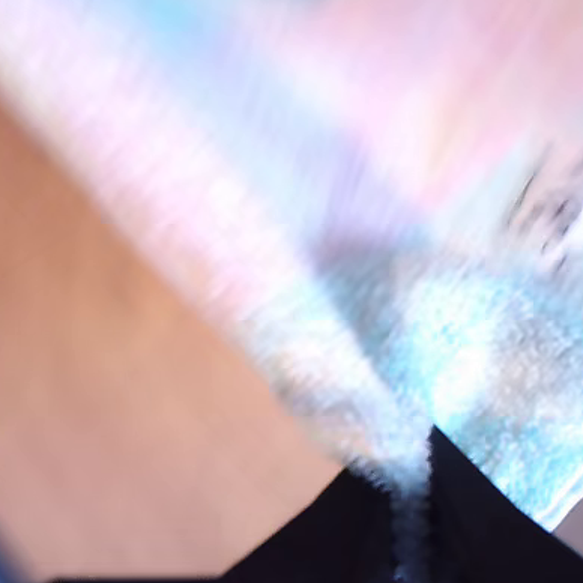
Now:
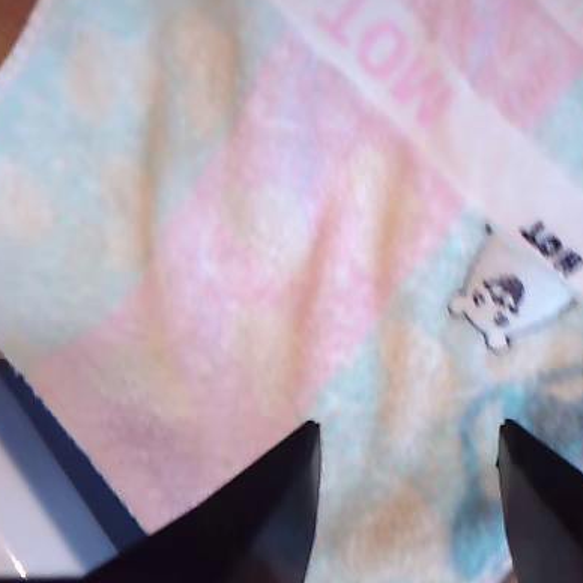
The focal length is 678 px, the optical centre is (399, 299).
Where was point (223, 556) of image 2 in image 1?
on the gripper
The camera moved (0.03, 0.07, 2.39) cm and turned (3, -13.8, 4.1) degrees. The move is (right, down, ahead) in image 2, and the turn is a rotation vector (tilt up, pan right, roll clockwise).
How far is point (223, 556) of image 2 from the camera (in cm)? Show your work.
Same point in image 1: it moves with the camera, so can't triangulate
Depth by eye ~ 8.2 cm
